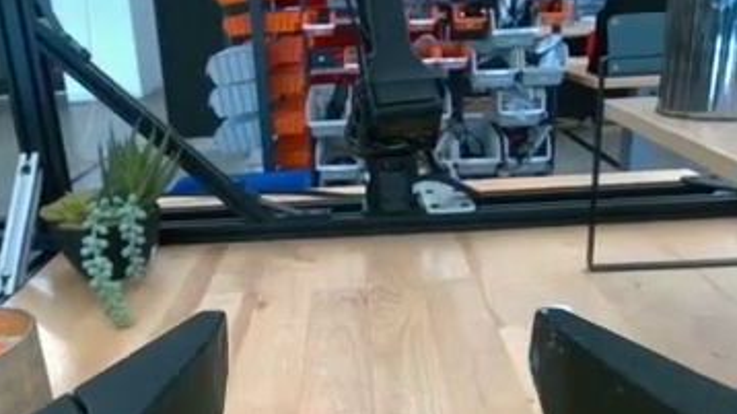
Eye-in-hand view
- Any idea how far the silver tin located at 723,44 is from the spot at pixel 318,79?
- About 2188 millimeters, straight-line.
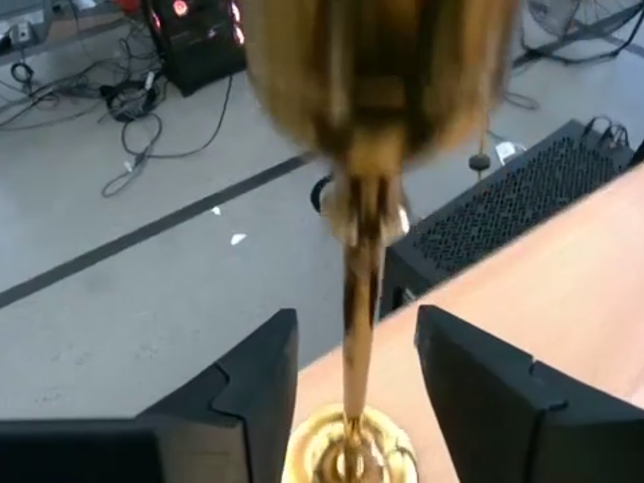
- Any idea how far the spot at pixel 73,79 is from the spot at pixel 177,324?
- About 1673 millimeters, straight-line.
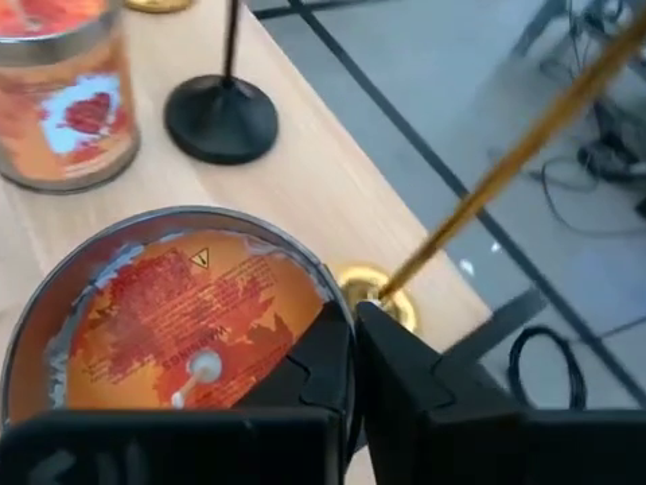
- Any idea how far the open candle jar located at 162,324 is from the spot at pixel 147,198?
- About 120 millimeters, straight-line.
